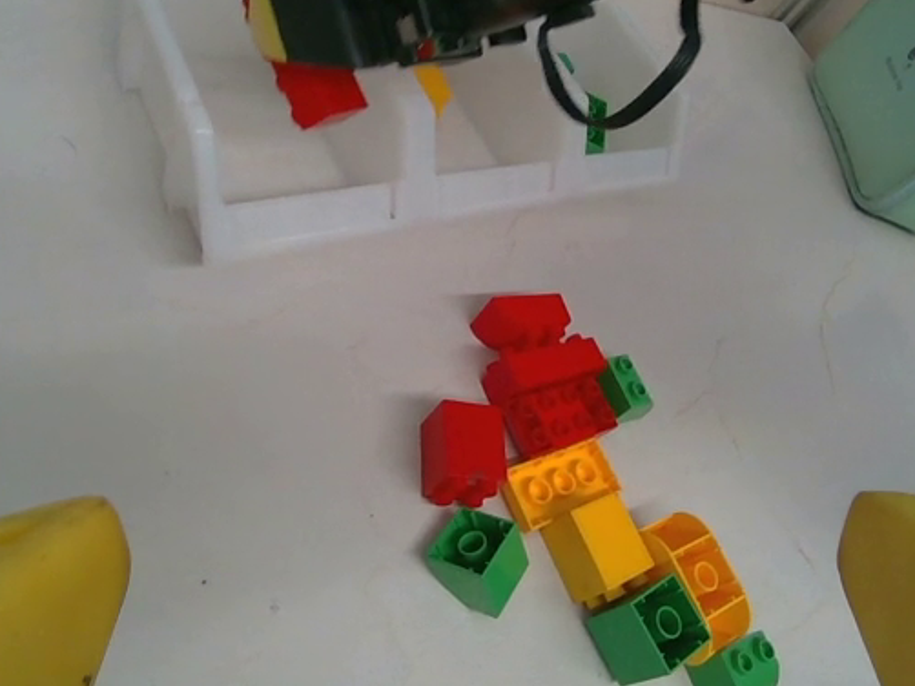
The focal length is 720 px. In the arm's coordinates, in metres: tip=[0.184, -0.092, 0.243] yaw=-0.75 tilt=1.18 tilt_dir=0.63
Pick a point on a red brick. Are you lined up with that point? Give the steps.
Red brick: pixel (318, 93)
Going straight down, the gripper lands: below the picture
Gap right in the picture ≈ -0.021 m
Gap up in the picture ≈ 0.239 m
Picture right, in the arm's axes = (cos(yaw), sin(yaw)) = (cos(-0.75), sin(-0.75)) = (0.732, -0.682)
Picture up, in the arm's axes = (-sin(yaw), cos(yaw)) = (0.682, 0.732)
Move = gap right × picture right + gap up × picture up = -0.021 × (0.732, -0.682) + 0.239 × (0.682, 0.732) = (0.148, 0.189) m
Target = tip + move = (0.184, -0.092) + (0.148, 0.189) = (0.332, 0.097) m
Distance to move = √(0.148² + 0.189²) = 0.240 m
Lined up (within 0.02 m)? 0.240 ≥ 0.02, so no
